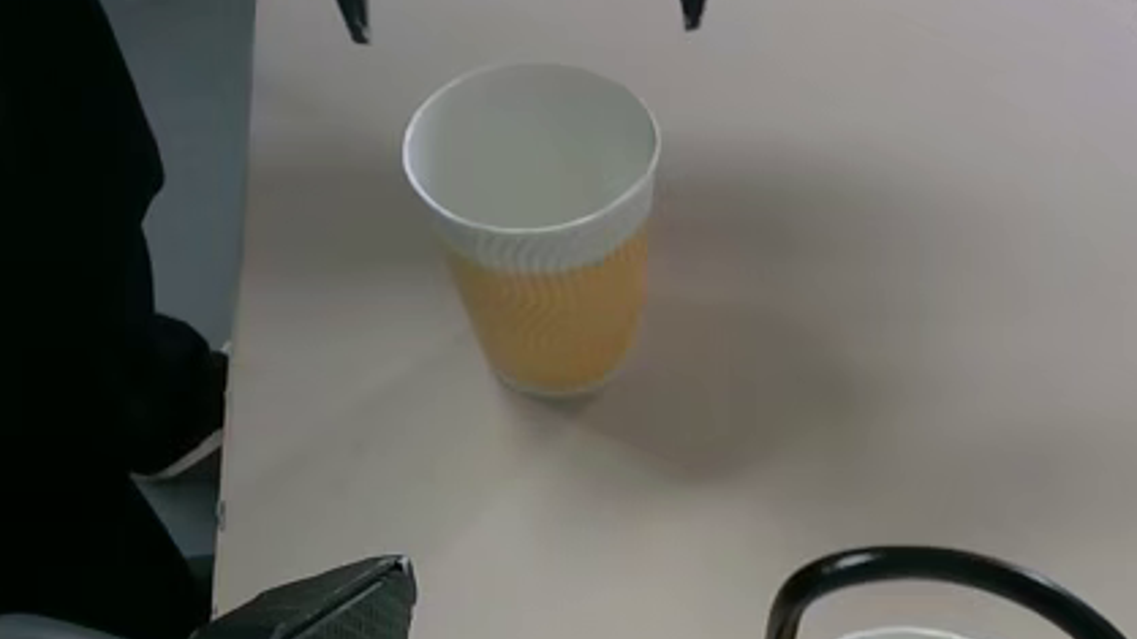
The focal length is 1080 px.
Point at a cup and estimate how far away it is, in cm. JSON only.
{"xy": [531, 159], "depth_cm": 32.7}
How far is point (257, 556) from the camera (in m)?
0.32
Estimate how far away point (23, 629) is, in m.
0.45
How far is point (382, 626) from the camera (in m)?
0.09
